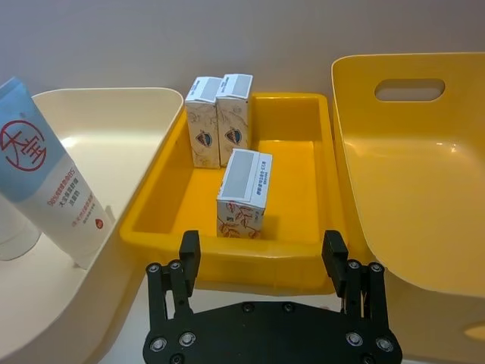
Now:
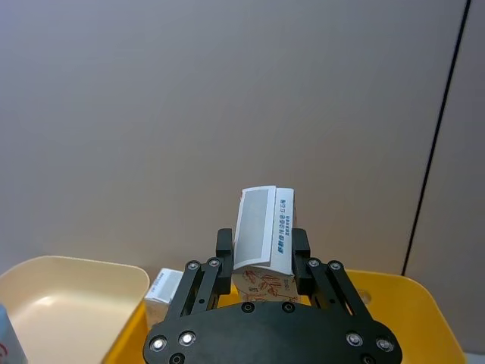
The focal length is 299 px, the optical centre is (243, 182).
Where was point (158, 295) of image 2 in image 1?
[200, 96]
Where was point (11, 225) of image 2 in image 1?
out of view
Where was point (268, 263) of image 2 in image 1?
moved
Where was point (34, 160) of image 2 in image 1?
out of view
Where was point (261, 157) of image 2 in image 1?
out of view
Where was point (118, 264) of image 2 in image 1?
[140, 87]
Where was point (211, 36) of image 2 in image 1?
out of view
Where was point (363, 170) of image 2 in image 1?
out of view
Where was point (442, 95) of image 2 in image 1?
out of view
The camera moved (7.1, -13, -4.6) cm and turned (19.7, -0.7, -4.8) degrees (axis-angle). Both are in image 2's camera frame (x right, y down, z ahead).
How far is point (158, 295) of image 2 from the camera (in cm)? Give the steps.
Same point in image 1: (200, 96)
Lens distortion: small
Corrected for the turn = (200, 96) rotated by (-19.7, 0.7, 4.8) degrees = (208, 198)
Parallax in y = 198 - 295 = -97 px
Pixels from centre = 198 - 182 = 16 px
Depth = (focal length * move down - pixels from centre * move ahead) / parallax = (299 * (-13) - 16 * (-4.6)) / (-97) = (-3887 - (-73.6)) / (-97) = -3813.4 / (-97) = 39.3 cm
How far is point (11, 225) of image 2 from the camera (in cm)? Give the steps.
Same point in image 1: out of view, so can't triangulate
Depth ≈ 50.2 cm
